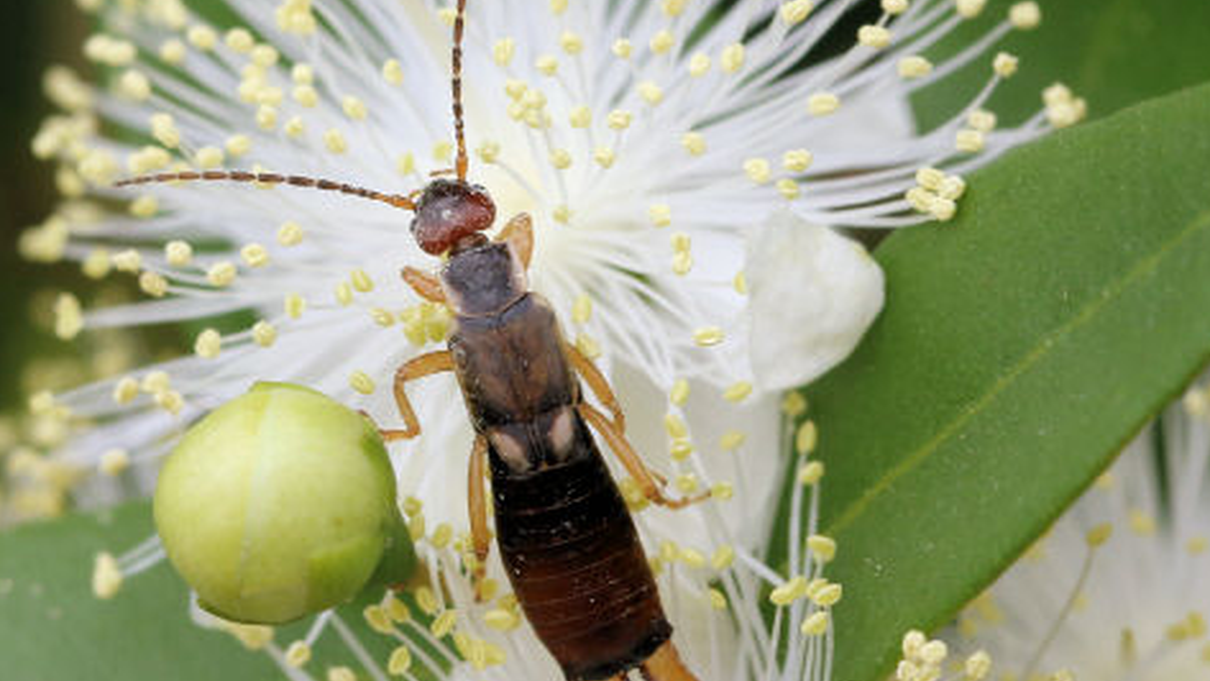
The myrtle flower at <571, 80> — depth?
1: 72 millimeters
2: 133 millimeters
3: 21 millimeters
4: 39 millimeters
-> 1
Give me the depth of pixel <722, 654>.
1: 69 millimeters
2: 23 millimeters
3: 40 millimeters
-> 1
Where along the depth axis is pixel <246, 505>, counting from the camera?
1: 64 millimeters
2: 36 millimeters
3: 113 millimeters
4: 20 millimeters
-> 1
please estimate depth for pixel <438, 193>
1: 15 millimeters
2: 70 millimeters
3: 32 millimeters
4: 7 millimeters
-> 2
Please give distance of the myrtle flower at <571, 80> from pixel <438, 193>. A rough figure will do.
-> 4 millimeters
Pixel <858, 364> — depth?
1: 131 millimeters
2: 495 millimeters
3: 67 millimeters
4: 255 millimeters
-> 3
